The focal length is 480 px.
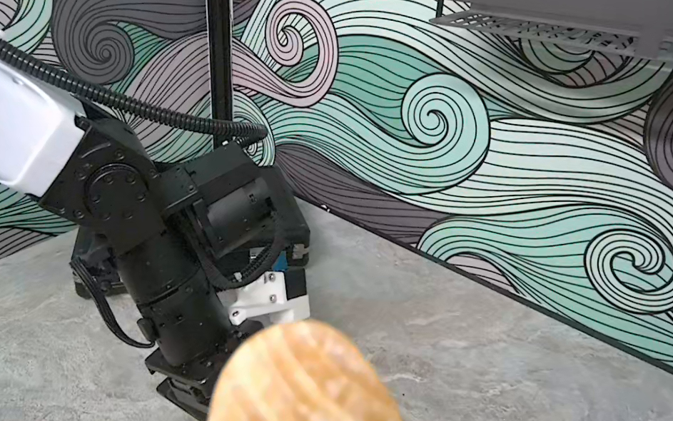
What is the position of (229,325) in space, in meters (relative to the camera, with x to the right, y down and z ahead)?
(-0.087, 0.086, 0.393)

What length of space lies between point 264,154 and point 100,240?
631 millimetres

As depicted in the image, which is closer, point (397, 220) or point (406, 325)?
point (406, 325)

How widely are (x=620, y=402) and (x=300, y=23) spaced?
656 mm

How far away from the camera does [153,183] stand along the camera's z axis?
32.7cm

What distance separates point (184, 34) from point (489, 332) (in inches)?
26.39

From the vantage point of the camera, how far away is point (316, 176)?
878 millimetres

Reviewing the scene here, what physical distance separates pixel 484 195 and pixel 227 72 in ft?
1.745

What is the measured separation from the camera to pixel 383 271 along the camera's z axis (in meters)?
0.719

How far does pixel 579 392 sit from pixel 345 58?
526mm

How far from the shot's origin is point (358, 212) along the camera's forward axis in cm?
84.6

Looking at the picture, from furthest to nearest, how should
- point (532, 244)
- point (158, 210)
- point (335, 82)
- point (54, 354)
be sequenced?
point (335, 82) > point (532, 244) > point (54, 354) > point (158, 210)

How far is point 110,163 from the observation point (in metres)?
0.296

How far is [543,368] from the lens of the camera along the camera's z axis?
1.930 feet

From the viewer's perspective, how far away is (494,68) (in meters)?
0.636

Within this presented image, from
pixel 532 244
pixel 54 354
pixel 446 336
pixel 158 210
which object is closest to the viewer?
pixel 158 210

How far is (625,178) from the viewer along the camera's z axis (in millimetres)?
590

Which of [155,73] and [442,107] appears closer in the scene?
[442,107]

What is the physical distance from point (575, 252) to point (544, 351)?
12.9 cm

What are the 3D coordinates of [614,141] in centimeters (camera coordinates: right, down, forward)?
(32.6, -7.8, 58.3)

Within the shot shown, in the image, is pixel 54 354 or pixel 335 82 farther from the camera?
pixel 335 82

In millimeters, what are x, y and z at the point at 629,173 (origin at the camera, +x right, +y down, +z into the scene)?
(343, -43, 586)

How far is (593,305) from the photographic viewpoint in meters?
0.658
